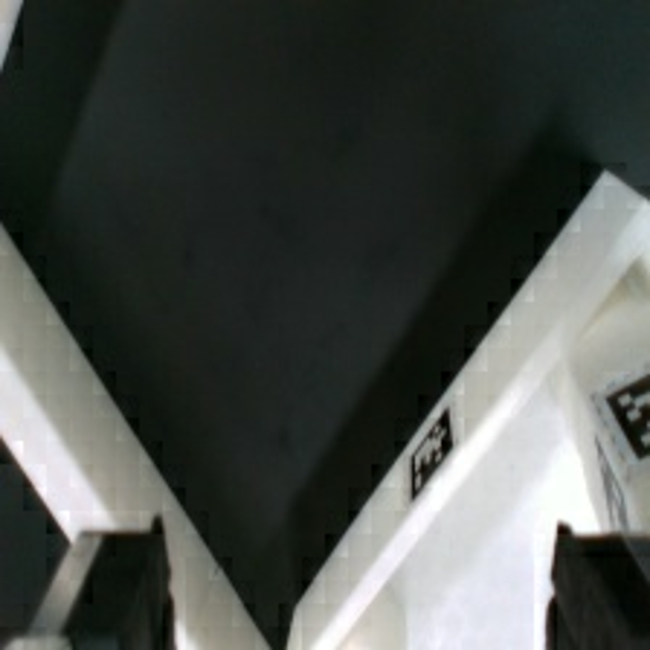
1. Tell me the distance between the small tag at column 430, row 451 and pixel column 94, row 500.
Approx. 5.4 in
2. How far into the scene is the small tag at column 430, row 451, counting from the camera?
Approx. 6.9 in
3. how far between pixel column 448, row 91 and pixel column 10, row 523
Approx. 9.4 in
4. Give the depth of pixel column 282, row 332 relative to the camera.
Approx. 7.6 in
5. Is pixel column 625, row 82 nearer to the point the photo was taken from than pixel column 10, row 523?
Yes
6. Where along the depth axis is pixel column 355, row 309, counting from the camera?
Approx. 7.3 in
